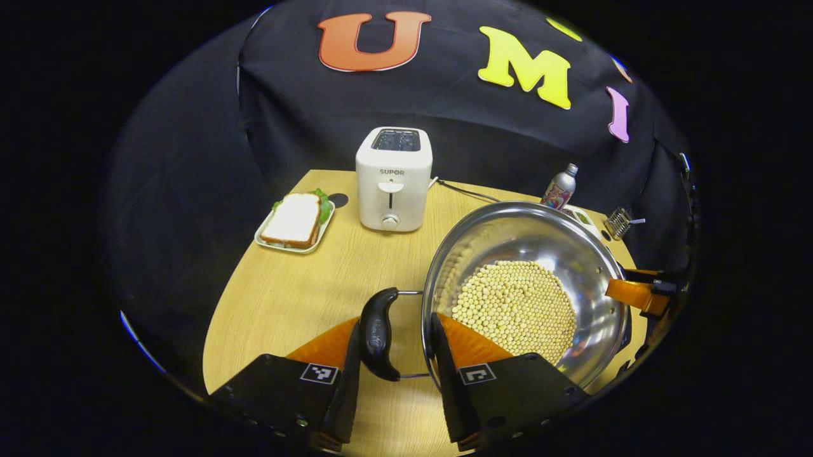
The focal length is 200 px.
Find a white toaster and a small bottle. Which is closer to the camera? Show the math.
White toaster: pixel (394, 156), depth ~ 28.3 cm
Small bottle: pixel (560, 191), depth ~ 35.0 cm
Compare the depths: 28.3 < 35.0
Closer to the camera: white toaster
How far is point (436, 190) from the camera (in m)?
0.493
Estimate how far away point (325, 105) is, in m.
0.425
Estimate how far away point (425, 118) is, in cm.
47.8
